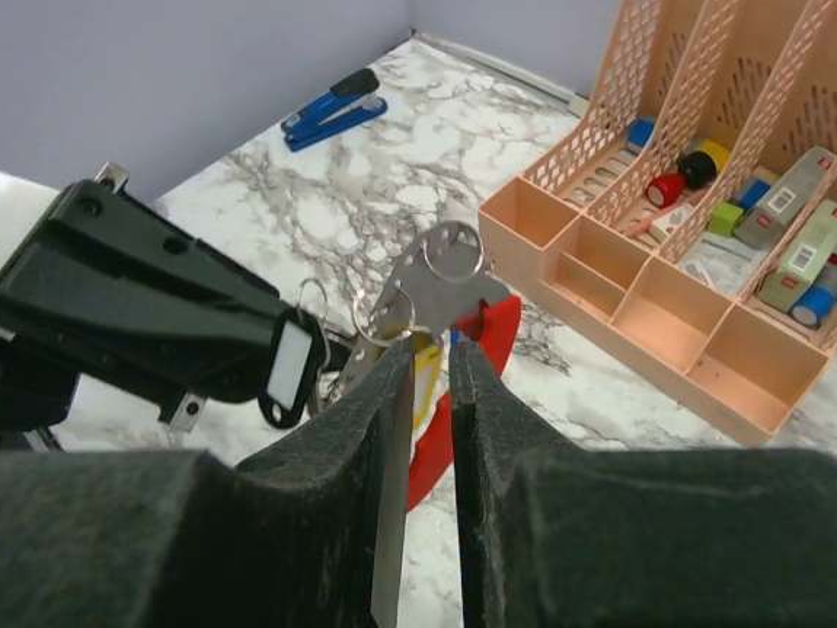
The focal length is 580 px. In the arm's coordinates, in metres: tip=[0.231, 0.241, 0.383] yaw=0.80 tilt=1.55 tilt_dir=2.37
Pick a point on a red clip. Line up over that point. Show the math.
Red clip: at (492, 328)
Going straight down, the gripper lands at: (476, 603)
Error right in the image: about 0.018 m
Error up in the image: about 0.051 m
Image right, in the arm's axes = (cos(yaw), sin(yaw)) = (cos(0.80), sin(0.80)) = (0.697, 0.717)
Image up, in the arm's axes = (-sin(yaw), cos(yaw)) = (-0.717, 0.697)
Move = error right * image right + error up * image up = 0.018 * (0.697, 0.717) + 0.051 * (-0.717, 0.697) = (-0.024, 0.048) m
Goal = tip + move = (0.231, 0.241) + (-0.024, 0.048) = (0.207, 0.289) m
Length of the move = sqrt((-0.024)^2 + 0.048^2) = 0.054 m
Already lined up (within 0.02 m)? 0.054 >= 0.02, so no
